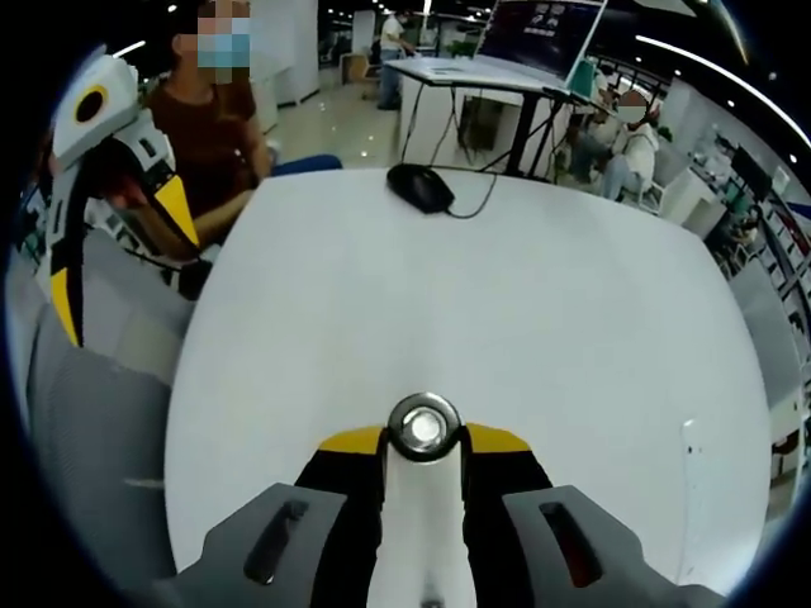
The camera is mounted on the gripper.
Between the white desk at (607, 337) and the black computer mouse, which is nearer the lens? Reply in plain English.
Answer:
The white desk is the nearer one.
